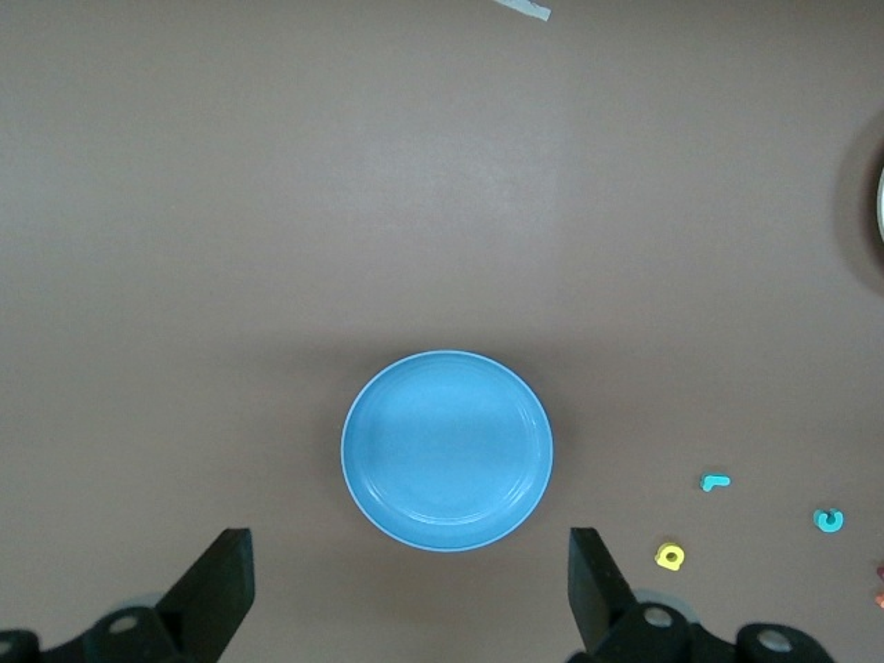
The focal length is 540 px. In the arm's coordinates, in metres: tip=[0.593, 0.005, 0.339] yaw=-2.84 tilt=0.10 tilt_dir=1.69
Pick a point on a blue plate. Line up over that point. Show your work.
Blue plate: pixel (446, 449)
Where the gripper would land: (441, 336)
Gap right in the picture ≈ 0.003 m
Gap up in the picture ≈ -0.111 m
Picture right, in the arm's axes = (cos(yaw), sin(yaw)) = (cos(-2.84), sin(-2.84)) = (-0.955, -0.297)
Picture up, in the arm's axes = (-sin(yaw), cos(yaw)) = (0.297, -0.955)
Move = gap right × picture right + gap up × picture up = 0.003 × (-0.955, -0.297) + (-0.111) × (0.297, -0.955) = (-0.036, 0.105) m
Target = tip + move = (0.593, 0.005) + (-0.036, 0.105) = (0.557, 0.110) m
Distance to move = √((-0.036)² + 0.105²) = 0.111 m
Lined up already (within 0.02 m)? 0.111 ≥ 0.02, so no
